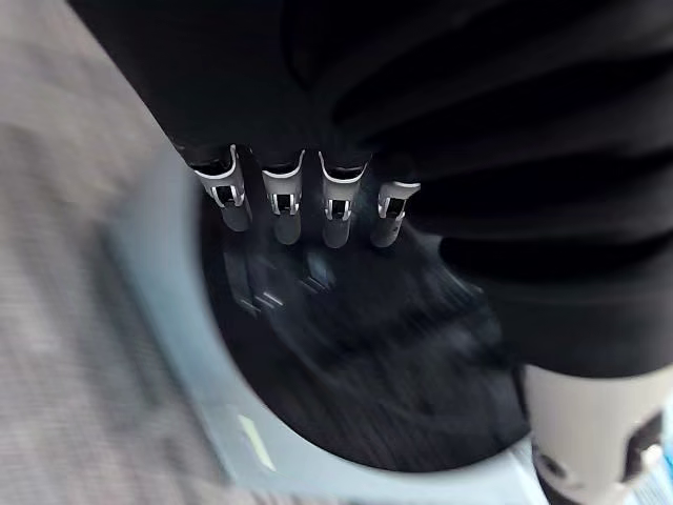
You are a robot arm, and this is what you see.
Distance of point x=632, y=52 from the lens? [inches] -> Maybe 1.7 in.
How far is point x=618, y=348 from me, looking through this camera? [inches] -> Roughly 4.4 in.
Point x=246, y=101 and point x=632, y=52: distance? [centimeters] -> Best guess: 6.9 cm.
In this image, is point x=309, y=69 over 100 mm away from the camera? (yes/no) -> no
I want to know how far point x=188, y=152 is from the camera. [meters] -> Point x=188, y=152 sits about 0.105 m away.
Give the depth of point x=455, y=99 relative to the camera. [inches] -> 2.3 in, roughly.
